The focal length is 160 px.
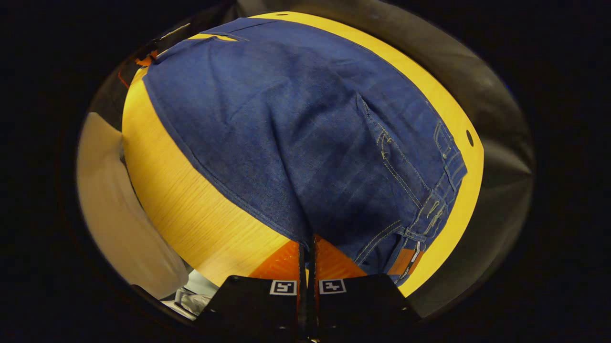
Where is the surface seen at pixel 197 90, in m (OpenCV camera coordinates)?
(-0.143, -0.128, 0.133)

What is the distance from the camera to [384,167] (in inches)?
5.95

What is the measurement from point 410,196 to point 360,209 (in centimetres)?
7.1

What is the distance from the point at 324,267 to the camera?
78 millimetres

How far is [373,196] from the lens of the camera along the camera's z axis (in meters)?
0.14

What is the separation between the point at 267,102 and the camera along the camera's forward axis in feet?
0.47

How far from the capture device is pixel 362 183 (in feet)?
0.47

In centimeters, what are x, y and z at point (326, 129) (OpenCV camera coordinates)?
(2.1, -5.3, 14.7)

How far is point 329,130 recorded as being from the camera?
14.7 centimetres

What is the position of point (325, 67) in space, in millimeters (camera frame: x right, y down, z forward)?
(27, -168, 159)

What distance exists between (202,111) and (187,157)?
62 millimetres

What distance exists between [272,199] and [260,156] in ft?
0.15

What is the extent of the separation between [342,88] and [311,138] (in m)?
0.09

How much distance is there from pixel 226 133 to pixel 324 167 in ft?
0.35

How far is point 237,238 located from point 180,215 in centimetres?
7.4

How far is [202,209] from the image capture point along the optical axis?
12.6 cm

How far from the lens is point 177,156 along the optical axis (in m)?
0.13

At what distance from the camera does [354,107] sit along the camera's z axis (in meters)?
0.15
